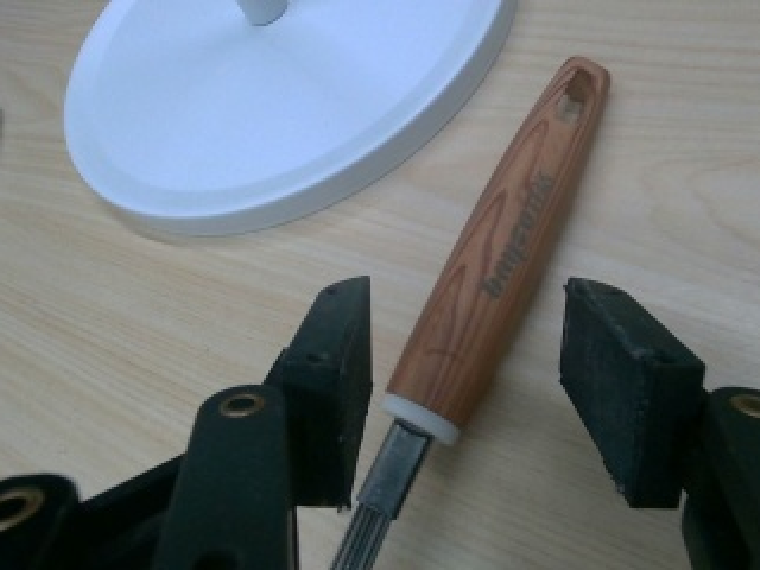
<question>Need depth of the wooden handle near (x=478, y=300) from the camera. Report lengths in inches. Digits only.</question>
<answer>5.1</answer>
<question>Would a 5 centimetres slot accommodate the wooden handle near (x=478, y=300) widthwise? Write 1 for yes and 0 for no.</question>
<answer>1</answer>
